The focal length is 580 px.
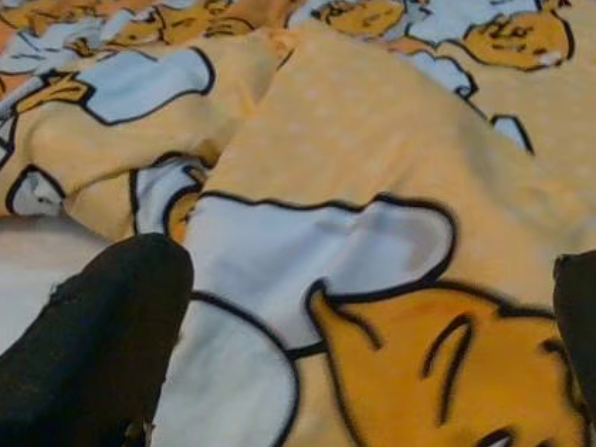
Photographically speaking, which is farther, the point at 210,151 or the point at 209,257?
the point at 210,151

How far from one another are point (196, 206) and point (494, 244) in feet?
0.593

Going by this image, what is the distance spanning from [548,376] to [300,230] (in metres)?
0.155

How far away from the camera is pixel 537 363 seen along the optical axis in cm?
23.2

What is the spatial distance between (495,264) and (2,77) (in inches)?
27.20

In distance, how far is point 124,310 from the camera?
7.6 cm

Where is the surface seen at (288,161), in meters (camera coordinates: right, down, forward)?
(-0.006, -0.040, 0.377)

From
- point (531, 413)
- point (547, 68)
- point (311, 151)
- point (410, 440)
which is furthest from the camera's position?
point (547, 68)

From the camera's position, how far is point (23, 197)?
42.8 cm

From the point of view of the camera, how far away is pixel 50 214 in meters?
0.435

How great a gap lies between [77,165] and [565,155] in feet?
1.141

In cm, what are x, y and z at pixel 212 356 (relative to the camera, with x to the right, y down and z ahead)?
(-4.5, 7.1, 30.8)

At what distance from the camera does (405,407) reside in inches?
10.60

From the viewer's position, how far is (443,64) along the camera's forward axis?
548 mm

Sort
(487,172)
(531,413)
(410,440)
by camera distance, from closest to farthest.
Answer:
(531,413)
(410,440)
(487,172)

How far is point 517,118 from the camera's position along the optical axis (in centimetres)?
46.6

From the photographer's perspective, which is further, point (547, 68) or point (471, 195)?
point (547, 68)

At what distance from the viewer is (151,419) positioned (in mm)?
84

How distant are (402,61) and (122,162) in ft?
0.758

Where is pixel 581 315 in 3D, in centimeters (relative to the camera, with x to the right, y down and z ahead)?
(4.6, 1.5, 9.2)

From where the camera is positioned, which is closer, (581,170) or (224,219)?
(224,219)

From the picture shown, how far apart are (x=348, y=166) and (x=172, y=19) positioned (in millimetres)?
545

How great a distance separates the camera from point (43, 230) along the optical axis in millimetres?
459
